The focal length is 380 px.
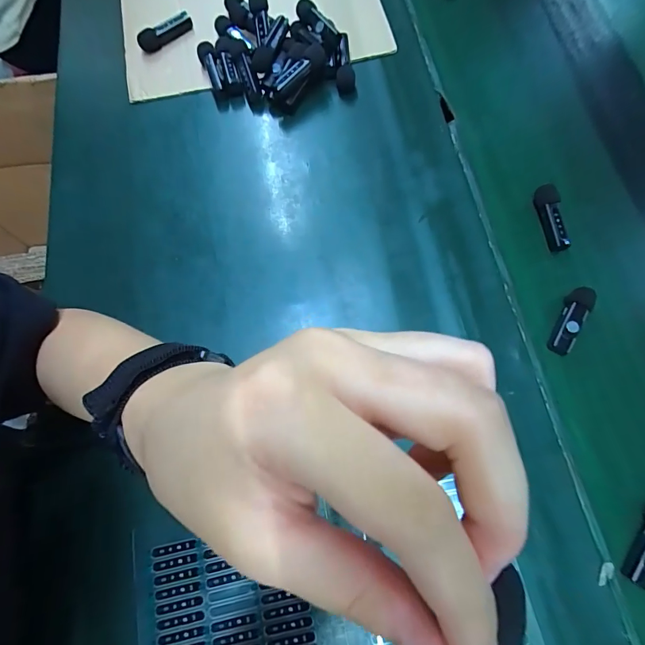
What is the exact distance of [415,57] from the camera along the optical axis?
1.376ft

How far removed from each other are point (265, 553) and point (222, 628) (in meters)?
0.238

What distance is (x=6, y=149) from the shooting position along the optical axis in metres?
0.634

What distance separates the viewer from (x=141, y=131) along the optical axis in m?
0.408

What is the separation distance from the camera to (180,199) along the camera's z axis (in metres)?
0.371

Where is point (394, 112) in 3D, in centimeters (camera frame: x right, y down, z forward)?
(7.5, -21.7, 39.1)

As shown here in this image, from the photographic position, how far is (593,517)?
28.2 centimetres

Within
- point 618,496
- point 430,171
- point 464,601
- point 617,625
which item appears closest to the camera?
point 464,601

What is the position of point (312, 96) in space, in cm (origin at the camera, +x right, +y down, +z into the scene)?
(-1.1, -24.2, 40.3)

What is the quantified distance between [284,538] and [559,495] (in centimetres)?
28.1

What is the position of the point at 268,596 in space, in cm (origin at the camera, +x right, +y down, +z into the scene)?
(-3.8, 19.3, 26.5)

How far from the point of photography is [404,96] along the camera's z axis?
1.304 feet

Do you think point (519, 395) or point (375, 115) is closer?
point (519, 395)

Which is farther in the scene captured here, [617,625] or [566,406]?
[566,406]

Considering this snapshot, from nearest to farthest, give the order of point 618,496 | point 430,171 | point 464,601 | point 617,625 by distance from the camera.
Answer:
point 464,601 < point 617,625 < point 618,496 < point 430,171

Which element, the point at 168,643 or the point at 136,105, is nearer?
the point at 168,643

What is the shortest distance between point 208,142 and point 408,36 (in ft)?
0.843

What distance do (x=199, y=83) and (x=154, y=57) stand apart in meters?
0.068

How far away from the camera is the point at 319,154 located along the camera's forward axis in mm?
380

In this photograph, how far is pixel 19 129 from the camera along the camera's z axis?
1.980ft

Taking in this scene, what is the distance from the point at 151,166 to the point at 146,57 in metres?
0.140

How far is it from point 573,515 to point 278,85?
454 millimetres

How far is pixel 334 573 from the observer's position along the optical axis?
0.280ft
